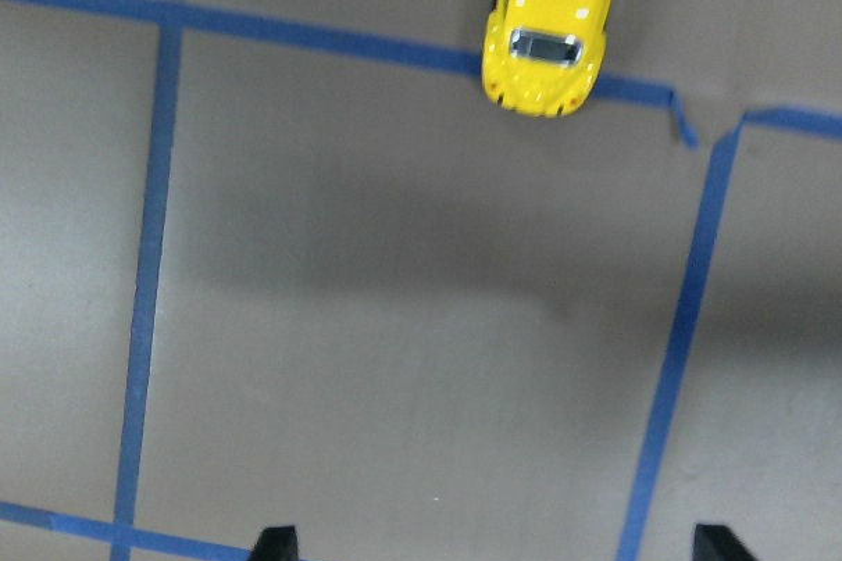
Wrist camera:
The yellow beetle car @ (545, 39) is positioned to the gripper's right.
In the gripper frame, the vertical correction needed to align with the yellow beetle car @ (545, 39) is 14.9 cm up.
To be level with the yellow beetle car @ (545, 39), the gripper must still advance 10.2 cm.
